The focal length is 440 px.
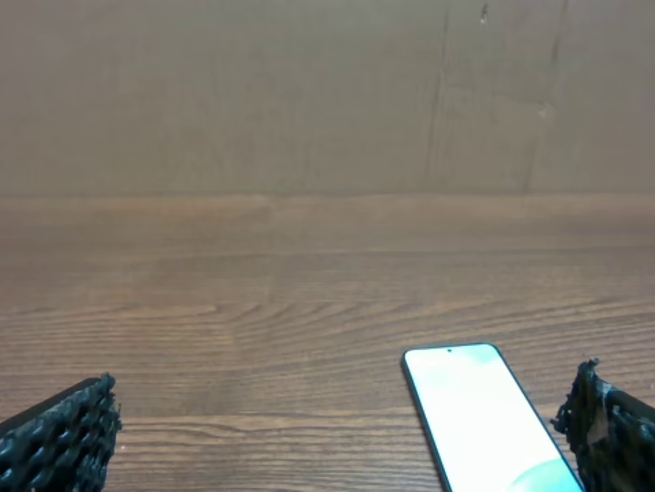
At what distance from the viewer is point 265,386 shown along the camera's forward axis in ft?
1.044

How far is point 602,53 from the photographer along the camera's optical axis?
1.823 feet

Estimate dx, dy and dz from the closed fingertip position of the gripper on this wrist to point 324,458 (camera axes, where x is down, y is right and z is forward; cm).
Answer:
(9.5, -0.1, 17.2)

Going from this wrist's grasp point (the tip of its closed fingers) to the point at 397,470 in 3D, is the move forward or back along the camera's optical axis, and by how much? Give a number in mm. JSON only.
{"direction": "forward", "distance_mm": 165}

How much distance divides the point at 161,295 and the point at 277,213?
0.641 feet

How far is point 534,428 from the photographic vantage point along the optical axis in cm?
27.6

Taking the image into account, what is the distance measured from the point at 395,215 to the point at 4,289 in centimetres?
42.8

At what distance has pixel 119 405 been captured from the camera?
302mm

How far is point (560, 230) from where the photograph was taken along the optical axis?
53.0cm

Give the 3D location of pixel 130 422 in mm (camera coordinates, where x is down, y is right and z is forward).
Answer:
(116, -130, 290)

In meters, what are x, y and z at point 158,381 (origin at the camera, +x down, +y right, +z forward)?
(0.099, -0.122, 0.321)

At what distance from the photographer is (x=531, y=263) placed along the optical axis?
1.523 feet

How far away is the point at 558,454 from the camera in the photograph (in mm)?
260

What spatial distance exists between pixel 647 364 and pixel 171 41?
0.586m

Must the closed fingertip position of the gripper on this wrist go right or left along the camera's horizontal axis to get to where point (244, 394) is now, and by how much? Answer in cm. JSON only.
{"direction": "left", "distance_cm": 5.7}

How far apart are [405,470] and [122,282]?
31.7 centimetres

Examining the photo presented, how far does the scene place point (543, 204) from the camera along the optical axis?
593mm

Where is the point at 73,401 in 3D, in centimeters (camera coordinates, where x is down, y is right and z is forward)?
(2.7, -4.5, 7.8)

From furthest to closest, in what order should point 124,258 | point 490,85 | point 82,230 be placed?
point 490,85 > point 82,230 > point 124,258

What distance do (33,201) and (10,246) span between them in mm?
129

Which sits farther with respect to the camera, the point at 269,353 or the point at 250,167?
the point at 250,167

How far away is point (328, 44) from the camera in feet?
1.773

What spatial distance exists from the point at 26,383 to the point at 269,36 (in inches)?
17.29

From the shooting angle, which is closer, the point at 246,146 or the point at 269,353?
the point at 269,353

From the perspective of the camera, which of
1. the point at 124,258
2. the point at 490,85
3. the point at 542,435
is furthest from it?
the point at 490,85

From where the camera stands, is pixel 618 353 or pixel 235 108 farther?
pixel 235 108

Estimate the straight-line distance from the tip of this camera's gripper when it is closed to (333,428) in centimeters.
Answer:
21.0
